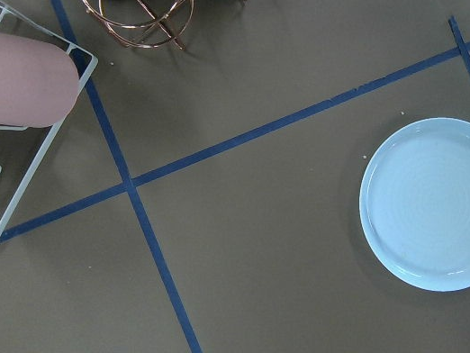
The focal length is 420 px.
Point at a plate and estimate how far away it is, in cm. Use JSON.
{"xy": [443, 190], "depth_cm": 46.7}
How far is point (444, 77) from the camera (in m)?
0.476
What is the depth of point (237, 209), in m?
0.448
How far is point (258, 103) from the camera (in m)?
0.455
